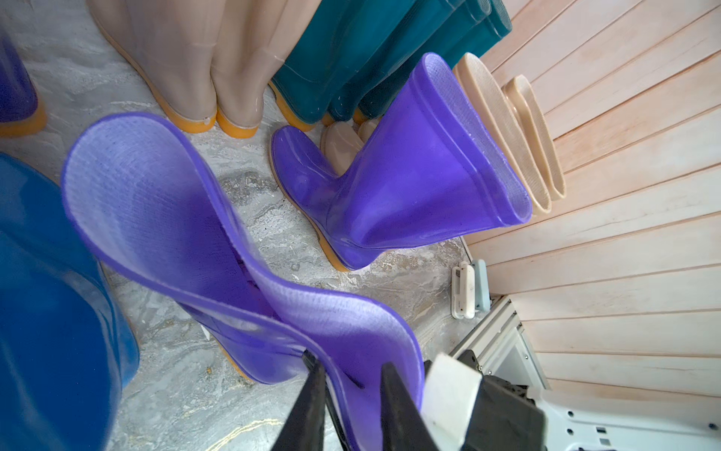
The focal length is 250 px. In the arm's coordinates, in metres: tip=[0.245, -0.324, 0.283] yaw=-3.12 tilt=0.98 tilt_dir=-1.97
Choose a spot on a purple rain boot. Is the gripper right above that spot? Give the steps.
Purple rain boot: at (429, 185)
Going straight down, the gripper lands at: (239, 352)
Error right in the image ≈ 0.113 m
Error up in the image ≈ 0.138 m
Image right, in the arm's axes = (cos(yaw), sin(yaw)) = (cos(-3.12), sin(-3.12)) = (-1.000, -0.022)
Image up, in the arm's axes = (-sin(yaw), cos(yaw)) = (0.022, -1.000)
Move = error right × image right + error up × image up = 0.113 × (-1.000, -0.022) + 0.138 × (0.022, -1.000) = (-0.110, -0.140) m
Target = tip + move = (0.245, -0.324) + (-0.110, -0.140) = (0.135, -0.464) m
Length of the move = √((-0.110)² + (-0.140)²) = 0.178 m
Lined up (within 0.02 m)? 0.178 ≥ 0.02, so no
